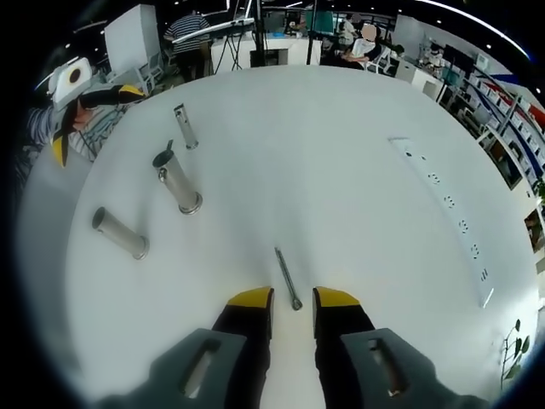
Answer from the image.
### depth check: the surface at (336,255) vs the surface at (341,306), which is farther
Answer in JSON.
{"answer": "surface at (336,255)"}

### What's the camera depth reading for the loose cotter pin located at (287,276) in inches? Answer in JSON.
{"answer_in": 5.4}

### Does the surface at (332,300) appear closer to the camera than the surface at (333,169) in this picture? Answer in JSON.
{"answer": true}

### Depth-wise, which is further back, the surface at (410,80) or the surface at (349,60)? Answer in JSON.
{"answer": "surface at (410,80)"}

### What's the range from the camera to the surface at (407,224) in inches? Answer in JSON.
{"answer_in": 6.5}

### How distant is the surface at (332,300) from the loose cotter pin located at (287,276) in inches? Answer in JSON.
{"answer_in": 2.3}

